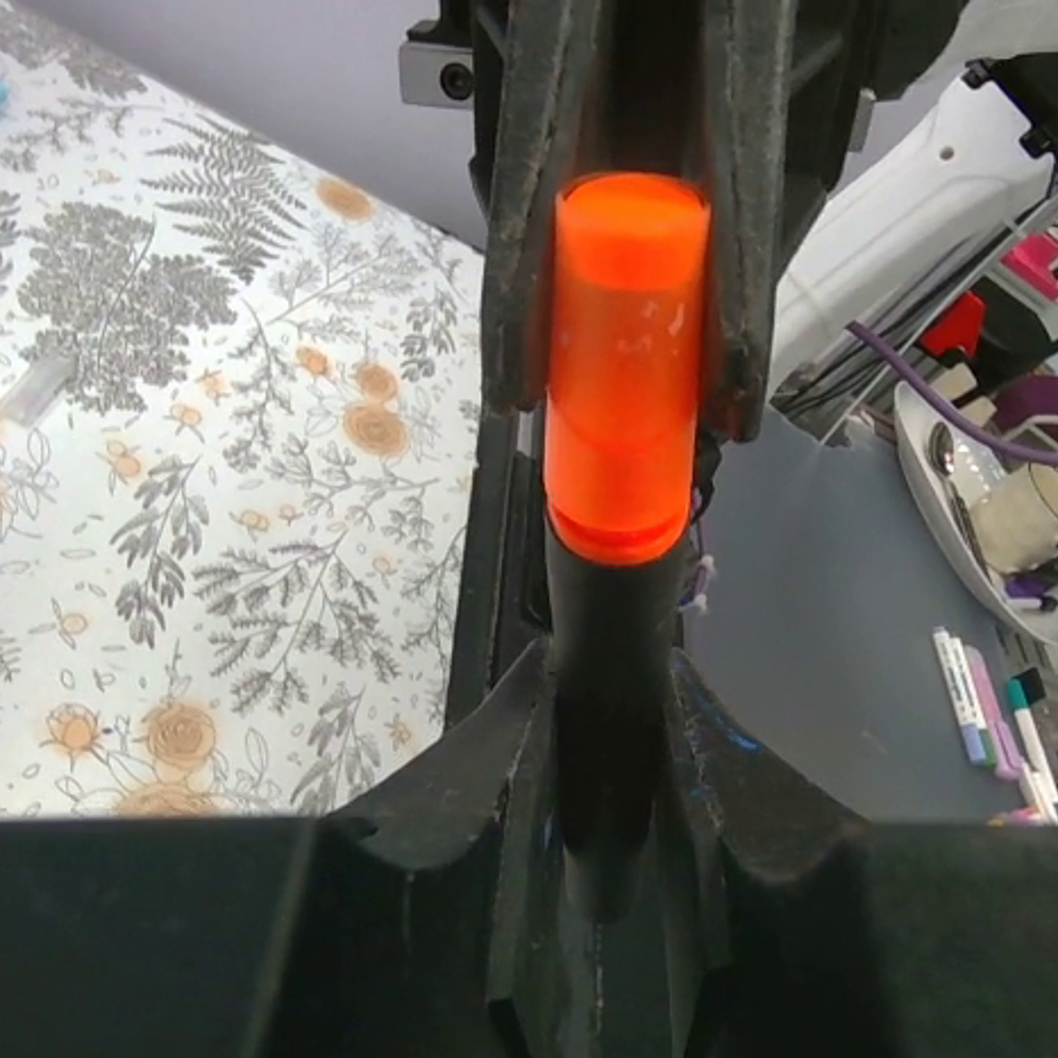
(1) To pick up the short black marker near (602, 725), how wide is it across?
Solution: ~1.6 centimeters
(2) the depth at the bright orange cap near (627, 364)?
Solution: ~8.2 centimeters
